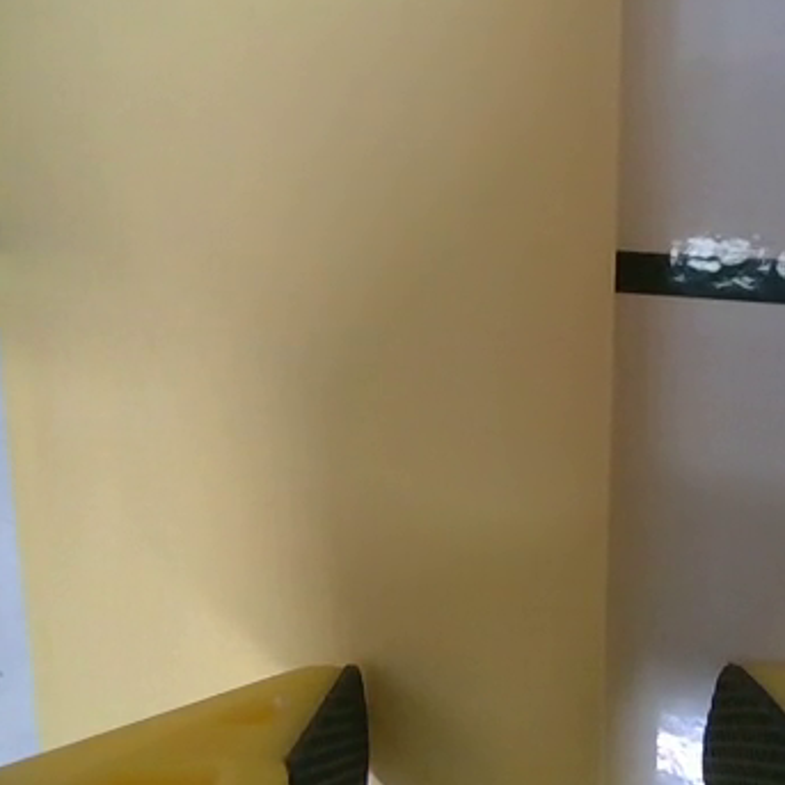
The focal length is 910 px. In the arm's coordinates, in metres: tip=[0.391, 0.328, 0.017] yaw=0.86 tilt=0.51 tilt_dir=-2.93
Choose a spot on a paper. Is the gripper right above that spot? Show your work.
Paper: at (296, 56)
Where the gripper would land: (556, 696)
Gap right in the picture: about -0.026 m
Gap up in the picture: about 0.066 m
Picture right, in the arm's axes = (cos(yaw), sin(yaw)) = (cos(0.86), sin(0.86)) = (0.652, 0.758)
Picture up, in the arm's axes = (-sin(yaw), cos(yaw)) = (-0.758, 0.652)
Move = gap right * picture right + gap up * picture up = -0.026 * (0.652, 0.758) + 0.066 * (-0.758, 0.652) = (-0.067, 0.023) m
Goal = tip + move = (0.391, 0.328) + (-0.067, 0.023) = (0.324, 0.351) m
Distance to move = sqrt((-0.067)^2 + 0.023^2) = 0.071 m
Lined up (within 0.02 m)? 0.071 >= 0.02, so no
